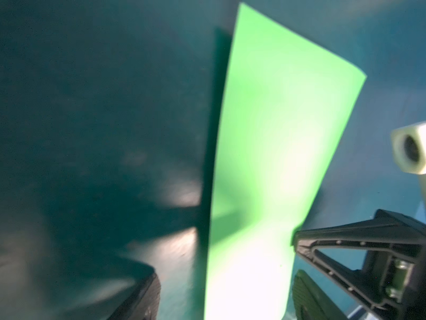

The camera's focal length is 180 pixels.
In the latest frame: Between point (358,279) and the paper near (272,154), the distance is 12.7 cm.
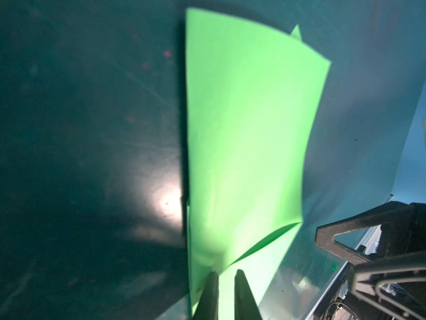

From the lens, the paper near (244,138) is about 8.1 cm away.
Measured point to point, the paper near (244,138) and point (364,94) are 15.0 cm apart.
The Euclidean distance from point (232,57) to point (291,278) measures 20.0 cm.
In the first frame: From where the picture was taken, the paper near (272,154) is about 10.9 cm away.
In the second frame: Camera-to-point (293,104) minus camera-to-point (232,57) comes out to 2.4 cm.
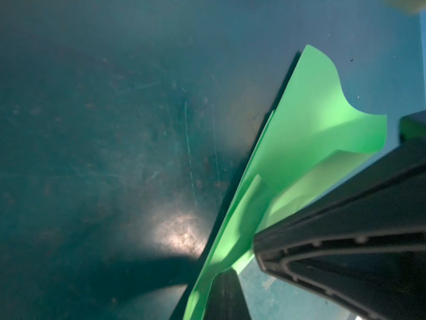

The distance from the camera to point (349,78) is 16.6 cm.
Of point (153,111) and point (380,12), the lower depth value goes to point (153,111).
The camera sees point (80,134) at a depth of 6.8 cm.
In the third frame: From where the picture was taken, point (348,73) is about 16.4 cm away.
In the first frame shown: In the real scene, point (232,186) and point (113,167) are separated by 6.1 cm, point to point.
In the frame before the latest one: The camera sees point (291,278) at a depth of 17.6 cm.
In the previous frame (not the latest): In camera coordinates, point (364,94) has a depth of 15.3 cm.
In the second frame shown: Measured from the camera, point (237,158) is 8.4 cm away.
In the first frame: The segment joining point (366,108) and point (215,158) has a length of 15.7 cm.
